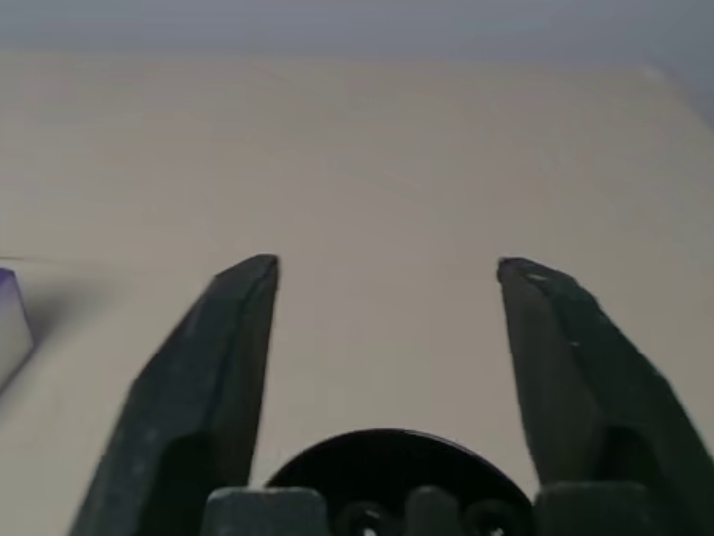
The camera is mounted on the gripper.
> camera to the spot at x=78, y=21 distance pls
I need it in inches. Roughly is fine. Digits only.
50
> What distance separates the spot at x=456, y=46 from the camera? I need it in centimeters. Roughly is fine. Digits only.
128
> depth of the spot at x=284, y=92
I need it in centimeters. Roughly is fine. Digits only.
83
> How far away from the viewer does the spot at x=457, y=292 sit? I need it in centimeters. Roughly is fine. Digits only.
46
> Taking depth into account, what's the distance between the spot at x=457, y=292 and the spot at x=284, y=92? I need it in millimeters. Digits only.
480
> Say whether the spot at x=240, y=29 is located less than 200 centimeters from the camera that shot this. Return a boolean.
True
